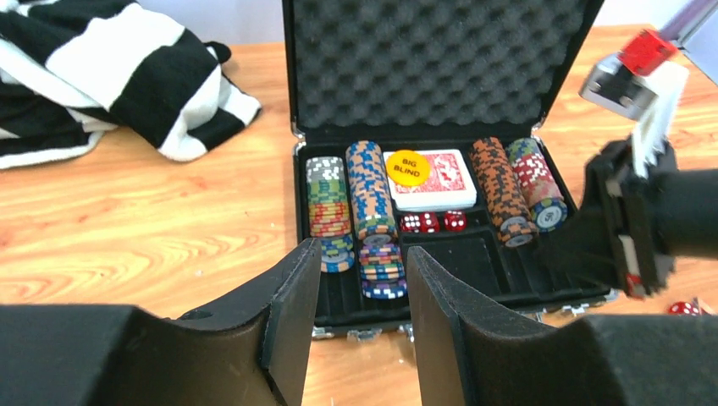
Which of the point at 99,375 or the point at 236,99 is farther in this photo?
the point at 236,99

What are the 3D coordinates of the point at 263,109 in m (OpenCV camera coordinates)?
(-0.130, -0.125, 0.467)

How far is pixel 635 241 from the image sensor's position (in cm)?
23.2

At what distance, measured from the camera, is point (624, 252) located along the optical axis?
24.3cm

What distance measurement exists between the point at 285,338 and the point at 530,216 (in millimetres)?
342

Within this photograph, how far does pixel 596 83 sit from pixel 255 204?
32.0cm

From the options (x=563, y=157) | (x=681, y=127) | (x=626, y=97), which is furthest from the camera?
(x=681, y=127)

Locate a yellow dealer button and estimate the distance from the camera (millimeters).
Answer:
(409, 166), 399 millimeters

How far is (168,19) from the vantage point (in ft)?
1.33

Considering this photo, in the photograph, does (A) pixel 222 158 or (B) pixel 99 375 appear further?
(A) pixel 222 158

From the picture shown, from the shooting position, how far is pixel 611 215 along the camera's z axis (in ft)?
0.80

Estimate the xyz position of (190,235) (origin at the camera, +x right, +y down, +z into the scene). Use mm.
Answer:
(-177, 29, 367)

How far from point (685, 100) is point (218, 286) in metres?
0.73

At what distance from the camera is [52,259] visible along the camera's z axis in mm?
338

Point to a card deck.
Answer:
(435,181)

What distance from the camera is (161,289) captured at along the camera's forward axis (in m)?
0.34

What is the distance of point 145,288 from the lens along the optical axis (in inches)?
13.15

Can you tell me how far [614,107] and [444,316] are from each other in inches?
8.66

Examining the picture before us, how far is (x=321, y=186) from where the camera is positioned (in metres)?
0.36
